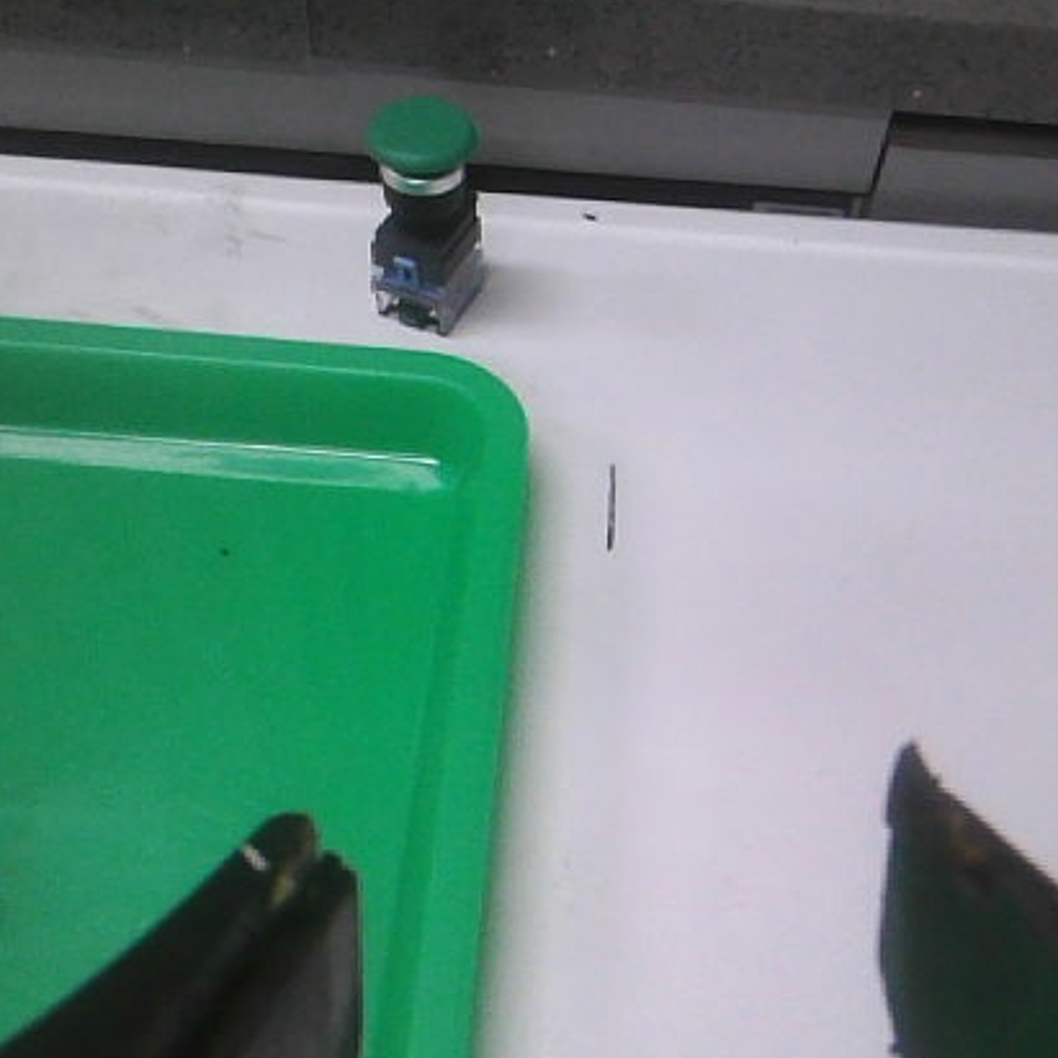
Q: I'd like to know the width of the green button. (in inches) Reply in plain English.
A: About 1.4 inches.
Q: Tell me the distance from the viewpoint to the green button. (in inches) Reply in plain English.
A: About 16.7 inches from the camera.
